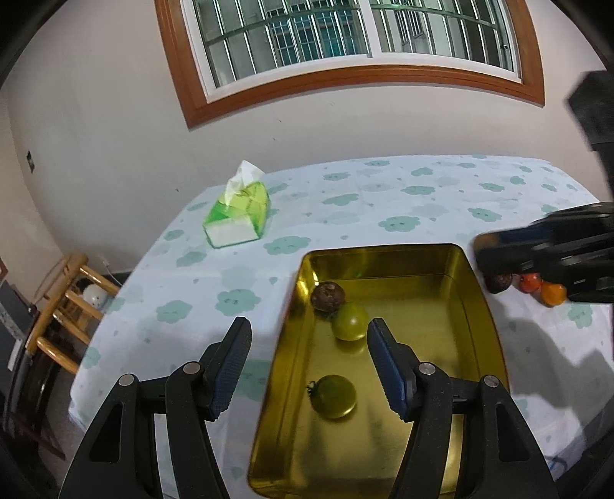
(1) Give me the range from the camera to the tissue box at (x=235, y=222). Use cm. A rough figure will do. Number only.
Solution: 37
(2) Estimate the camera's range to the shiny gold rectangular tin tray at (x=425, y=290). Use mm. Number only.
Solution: 239
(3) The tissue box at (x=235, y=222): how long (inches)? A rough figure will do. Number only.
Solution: 5
